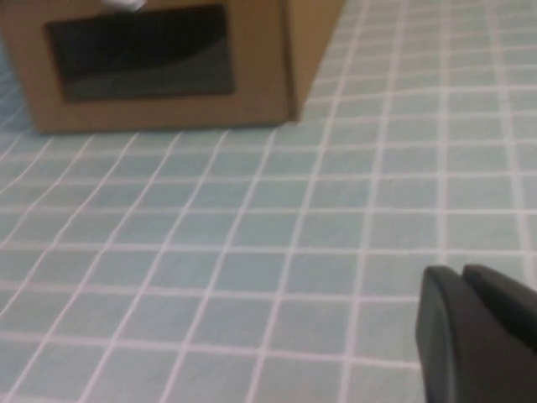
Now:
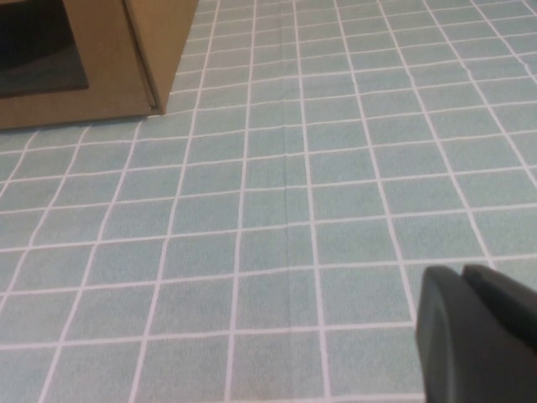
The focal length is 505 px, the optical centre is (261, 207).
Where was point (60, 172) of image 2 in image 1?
[198, 175]
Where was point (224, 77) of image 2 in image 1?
[361, 87]
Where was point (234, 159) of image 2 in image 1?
[365, 175]
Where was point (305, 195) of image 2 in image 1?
[436, 221]
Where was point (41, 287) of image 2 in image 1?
[174, 285]
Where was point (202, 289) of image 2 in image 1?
[321, 309]
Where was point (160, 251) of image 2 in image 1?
[283, 264]
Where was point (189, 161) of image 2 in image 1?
[319, 174]
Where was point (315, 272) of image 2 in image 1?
hidden
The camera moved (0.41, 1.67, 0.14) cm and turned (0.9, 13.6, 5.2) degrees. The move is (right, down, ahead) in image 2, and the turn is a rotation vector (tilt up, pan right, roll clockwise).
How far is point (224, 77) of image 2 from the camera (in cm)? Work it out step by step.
Same point in image 1: (361, 87)
Lens distortion: small
Corrected for the turn = (361, 87) rotated by (-0.9, -13.6, -5.2) degrees = (229, 94)
Parallax in y = 94 - 77 = 17 px
Pixels from centre = 94 - 207 = -113 px
Depth = (focal length * move down - pixels from centre * move ahead) / parallax = (505 * 1.67 - (-113) * 0.14) / 17 = (843.35 - (-15.82)) / 17 = 859.17 / 17 = 50.5 cm
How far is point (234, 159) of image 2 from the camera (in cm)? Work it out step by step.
Same point in image 1: (365, 175)
Lens distortion: small
Corrected for the turn = (365, 175) rotated by (-0.9, -13.6, -5.2) degrees = (241, 180)
Parallax in y = 180 - 159 = 21 px
Pixels from centre = 180 - 207 = -27 px
Depth = (focal length * move down - pixels from centre * move ahead) / parallax = (505 * 1.67 - (-27) * 0.14) / 21 = (843.35 - (-3.78)) / 21 = 847.13 / 21 = 40.3 cm
